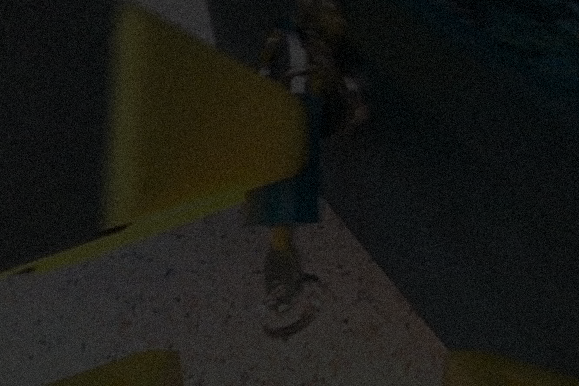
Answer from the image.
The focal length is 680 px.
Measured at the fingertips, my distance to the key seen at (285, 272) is 1.4 in.
